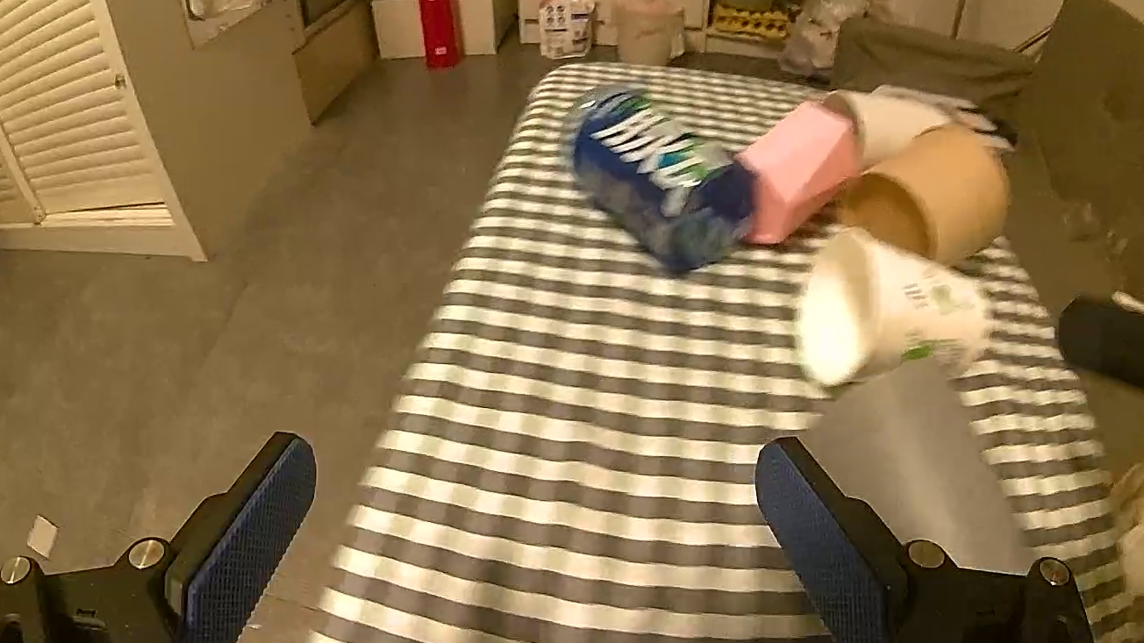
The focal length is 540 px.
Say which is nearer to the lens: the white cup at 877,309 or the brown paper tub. the white cup
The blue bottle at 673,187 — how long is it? 120mm
